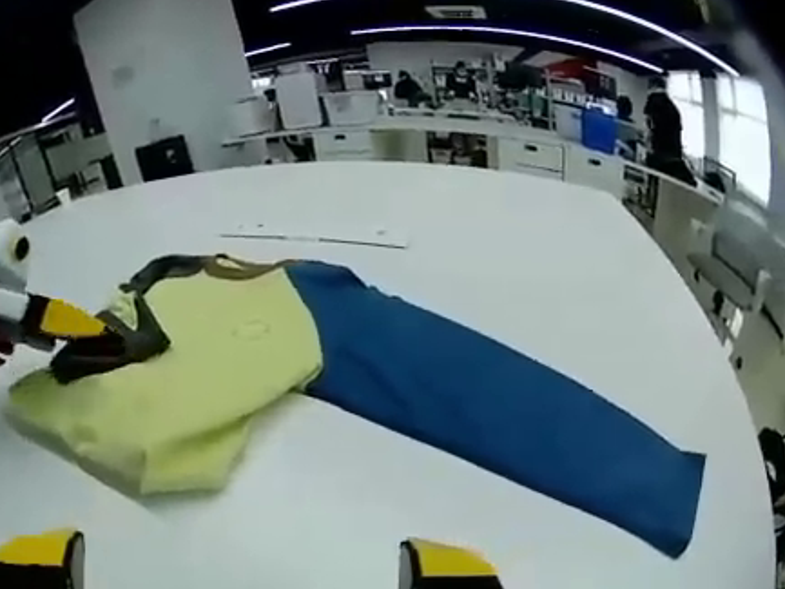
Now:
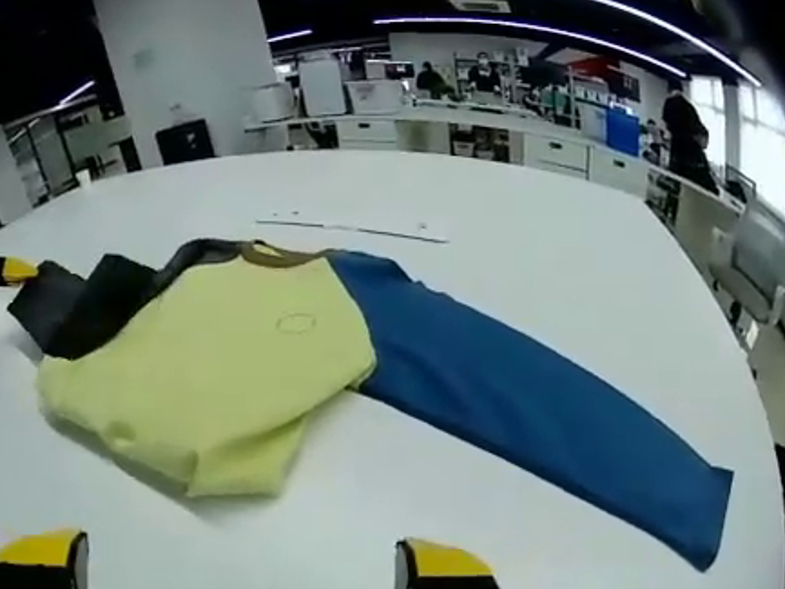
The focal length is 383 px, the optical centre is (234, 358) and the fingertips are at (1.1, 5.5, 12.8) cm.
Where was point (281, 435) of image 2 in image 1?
[227, 435]
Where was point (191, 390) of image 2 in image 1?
[148, 396]
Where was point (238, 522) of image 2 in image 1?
[189, 518]
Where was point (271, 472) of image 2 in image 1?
[215, 469]
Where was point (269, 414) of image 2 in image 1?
[217, 414]
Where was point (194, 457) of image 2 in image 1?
[143, 455]
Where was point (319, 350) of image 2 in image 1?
[271, 355]
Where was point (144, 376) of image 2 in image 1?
[108, 383]
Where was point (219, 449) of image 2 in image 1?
[167, 448]
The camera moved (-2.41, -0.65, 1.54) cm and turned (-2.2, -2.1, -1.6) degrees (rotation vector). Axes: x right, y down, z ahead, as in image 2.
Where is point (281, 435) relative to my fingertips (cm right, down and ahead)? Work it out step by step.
In image 1: (227, 435)
Lens distortion: small
Without the rotation = (227, 435) rotated by (2.2, 2.1, 1.6) degrees = (239, 420)
Disparity in x = 239 - 281 = -42 px
Pixels from centre = 239 - 234 = 5 px
Depth = (focal length * move right - pixels from centre * move ahead) / disparity = (383 * (-2.41) - 5 * 1.54) / (-42) = (-923.03 - 7.7) / (-42) = -930.73 / (-42) = 22.2 cm
Right of the camera = (x - centre x) * depth / focal length = (281 - 234) * 22.2 / 383 = 2.7 cm
Down from the camera = (y - centre y) * depth / focal length = (435 - 358) * 22.2 / 383 = 4.5 cm
Offset = (right, down, depth) - fingertips = (2.7, 4.5, 22.2) - (1.1, 5.5, 12.8) = (1.6, -1.0, 9.4) cm
Between the fingers? no
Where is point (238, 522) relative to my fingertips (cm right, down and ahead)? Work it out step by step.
In image 1: (189, 518)
Lens distortion: too large to triangulate
Depth ~ 19.2 cm
Right of the camera ~ 0.2 cm
Down from the camera ~ 8.8 cm
Offset = (right, down, depth) - fingertips = (0.2, 8.8, 19.2) - (1.1, 5.5, 12.8) = (-0.9, 3.3, 6.4) cm
Between the fingers? no
